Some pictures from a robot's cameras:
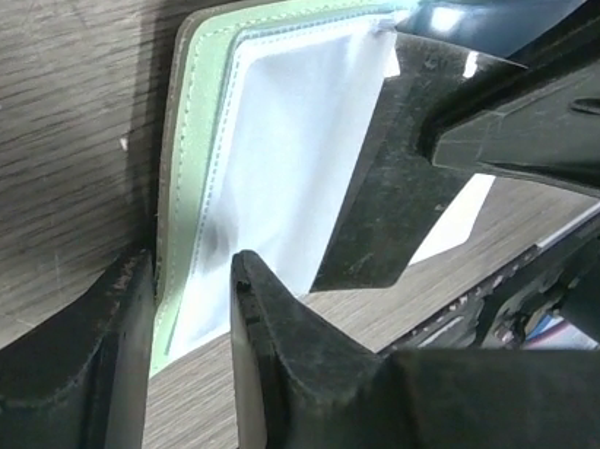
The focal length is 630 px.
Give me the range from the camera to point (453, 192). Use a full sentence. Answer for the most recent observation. The distance from the camera to point (453, 192) is 8.0 inches.
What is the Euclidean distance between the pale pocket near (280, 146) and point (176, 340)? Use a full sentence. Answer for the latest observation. The pale pocket near (280, 146) and point (176, 340) are 2.5 inches apart.
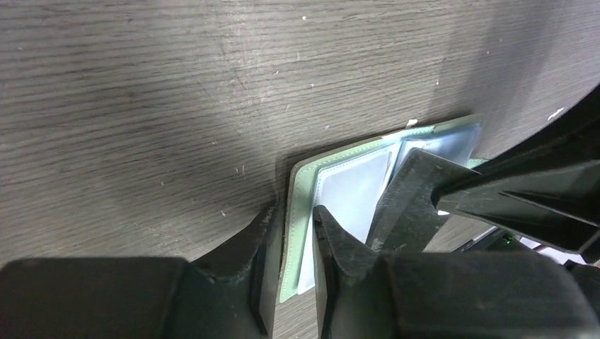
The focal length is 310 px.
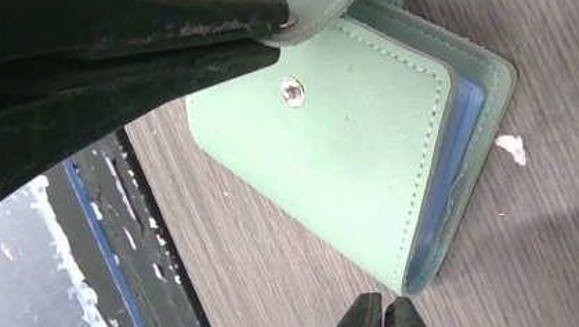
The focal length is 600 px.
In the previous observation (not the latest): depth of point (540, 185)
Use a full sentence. Looking through the camera, point (540, 185) is about 6.6 inches away.
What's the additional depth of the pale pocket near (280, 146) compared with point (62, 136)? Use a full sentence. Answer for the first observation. The front-to-back separation from point (62, 136) back to the pale pocket near (280, 146) is 1.6 inches.
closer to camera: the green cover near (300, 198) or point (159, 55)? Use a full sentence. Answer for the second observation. Looking at the green cover near (300, 198) and point (159, 55), what sits nearer the lens is point (159, 55).
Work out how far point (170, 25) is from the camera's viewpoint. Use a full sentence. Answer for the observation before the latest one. The scene depth at point (170, 25) is 3.5 inches.
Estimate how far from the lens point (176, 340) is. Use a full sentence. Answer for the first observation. Along the camera's viewing axis, point (176, 340) is 6.8 inches out.
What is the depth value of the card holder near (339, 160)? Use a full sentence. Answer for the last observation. In camera coordinates, the card holder near (339, 160) has a depth of 6.8 inches.
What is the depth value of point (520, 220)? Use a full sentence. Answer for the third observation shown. Seen from the camera, point (520, 220) lies at a depth of 6.2 inches.
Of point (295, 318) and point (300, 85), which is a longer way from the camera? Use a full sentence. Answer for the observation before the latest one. Between point (295, 318) and point (300, 85), the one lying at greater depth is point (295, 318).
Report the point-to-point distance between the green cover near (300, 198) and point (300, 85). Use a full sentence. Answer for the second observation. The estimated distance from point (300, 85) to the green cover near (300, 198) is 2.3 inches.
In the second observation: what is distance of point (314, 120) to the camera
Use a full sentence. From the lens, point (314, 120) is about 5.3 inches away.
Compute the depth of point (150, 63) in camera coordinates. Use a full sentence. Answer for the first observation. The scene depth at point (150, 63) is 4.5 inches.
